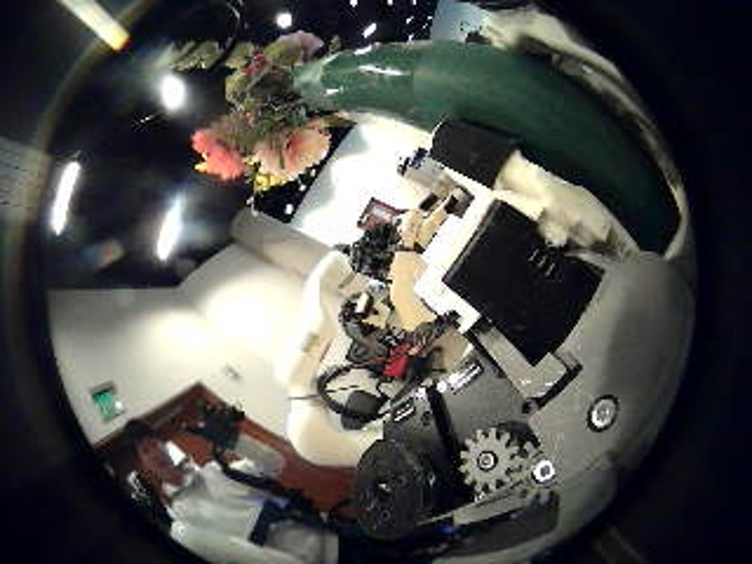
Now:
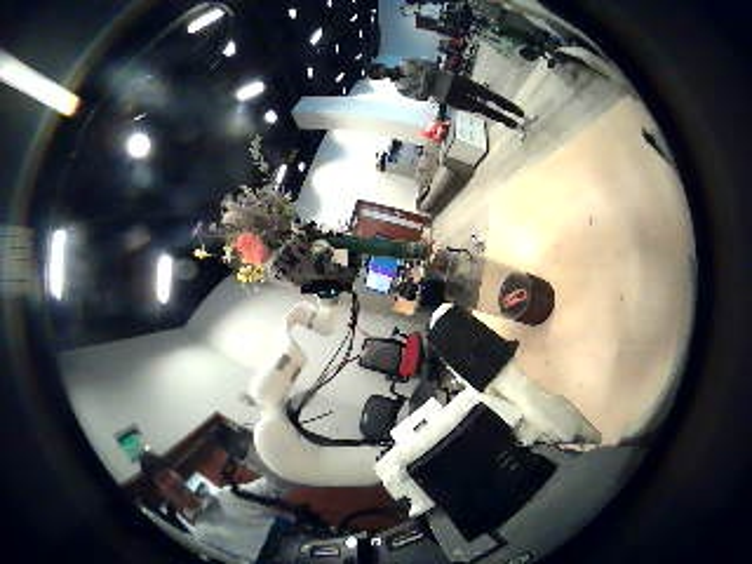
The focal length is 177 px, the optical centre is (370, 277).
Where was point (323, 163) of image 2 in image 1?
[342, 155]
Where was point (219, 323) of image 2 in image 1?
[216, 291]
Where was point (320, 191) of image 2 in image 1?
[336, 183]
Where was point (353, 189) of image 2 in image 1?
[370, 189]
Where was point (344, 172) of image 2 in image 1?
[363, 171]
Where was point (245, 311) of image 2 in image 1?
[243, 284]
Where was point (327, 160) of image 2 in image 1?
[348, 153]
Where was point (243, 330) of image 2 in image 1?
[238, 303]
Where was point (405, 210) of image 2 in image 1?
hidden
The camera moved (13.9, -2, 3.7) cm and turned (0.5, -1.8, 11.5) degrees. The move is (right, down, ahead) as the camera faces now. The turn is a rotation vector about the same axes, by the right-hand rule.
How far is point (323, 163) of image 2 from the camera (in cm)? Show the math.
In image 1: (342, 155)
Lens distortion: too large to triangulate
Depth by eye ~ 430.7 cm
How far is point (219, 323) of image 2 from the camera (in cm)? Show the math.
In image 1: (216, 291)
Lens distortion: too large to triangulate
Depth by eye ~ 205.6 cm
